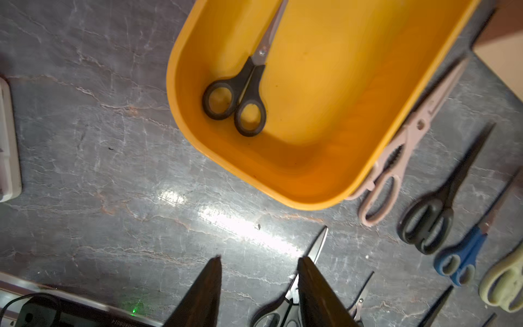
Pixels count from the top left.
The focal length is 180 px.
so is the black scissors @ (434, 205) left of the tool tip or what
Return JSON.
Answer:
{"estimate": false}
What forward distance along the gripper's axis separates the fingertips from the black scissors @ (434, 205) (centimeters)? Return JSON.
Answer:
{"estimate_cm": 11.8}
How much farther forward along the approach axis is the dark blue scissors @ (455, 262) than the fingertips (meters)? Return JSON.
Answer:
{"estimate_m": 0.104}
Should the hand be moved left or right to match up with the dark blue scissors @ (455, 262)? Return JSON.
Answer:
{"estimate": "right"}
